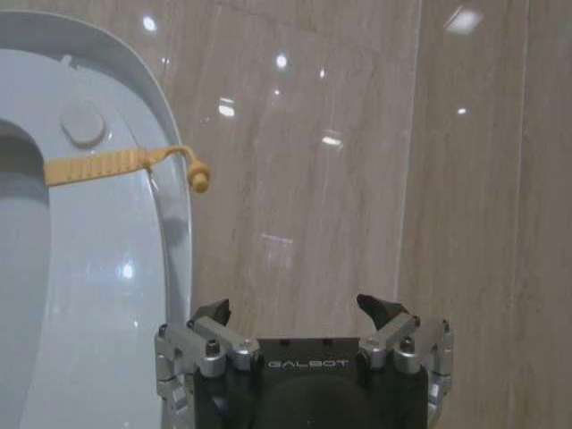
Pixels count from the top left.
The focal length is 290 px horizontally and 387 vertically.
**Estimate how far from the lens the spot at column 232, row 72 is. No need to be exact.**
Maybe 555 mm.

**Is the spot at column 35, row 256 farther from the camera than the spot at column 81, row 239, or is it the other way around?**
The spot at column 35, row 256, by depth.

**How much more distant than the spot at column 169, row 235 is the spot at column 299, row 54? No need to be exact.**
by 354 mm

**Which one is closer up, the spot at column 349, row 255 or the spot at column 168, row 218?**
The spot at column 168, row 218, I think.

